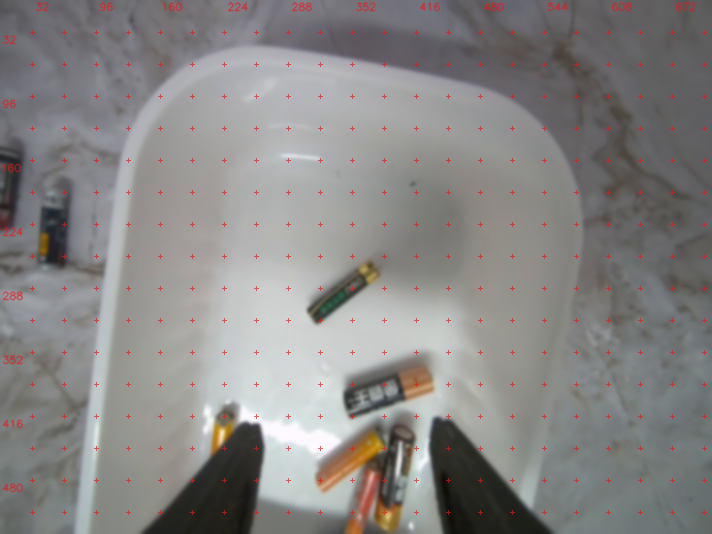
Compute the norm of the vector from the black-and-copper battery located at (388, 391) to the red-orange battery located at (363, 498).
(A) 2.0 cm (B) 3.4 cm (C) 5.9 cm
C
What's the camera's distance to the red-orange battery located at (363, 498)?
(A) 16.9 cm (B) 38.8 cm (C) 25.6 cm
A
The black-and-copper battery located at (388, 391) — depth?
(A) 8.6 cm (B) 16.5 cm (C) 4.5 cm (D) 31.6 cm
B
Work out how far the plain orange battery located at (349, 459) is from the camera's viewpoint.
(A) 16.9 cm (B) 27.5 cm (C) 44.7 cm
A
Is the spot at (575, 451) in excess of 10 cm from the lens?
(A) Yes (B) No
A
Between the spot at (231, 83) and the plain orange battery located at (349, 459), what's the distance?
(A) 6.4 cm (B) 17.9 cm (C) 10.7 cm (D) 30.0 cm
B
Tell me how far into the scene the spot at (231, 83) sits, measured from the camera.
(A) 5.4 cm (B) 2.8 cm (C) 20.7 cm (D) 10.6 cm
D
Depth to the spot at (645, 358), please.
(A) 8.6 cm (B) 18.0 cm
B
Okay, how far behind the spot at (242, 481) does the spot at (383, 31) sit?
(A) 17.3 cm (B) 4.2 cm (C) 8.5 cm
C
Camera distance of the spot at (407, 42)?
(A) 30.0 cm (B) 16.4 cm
B
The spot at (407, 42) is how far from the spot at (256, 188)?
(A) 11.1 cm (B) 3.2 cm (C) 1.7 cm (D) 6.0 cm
A
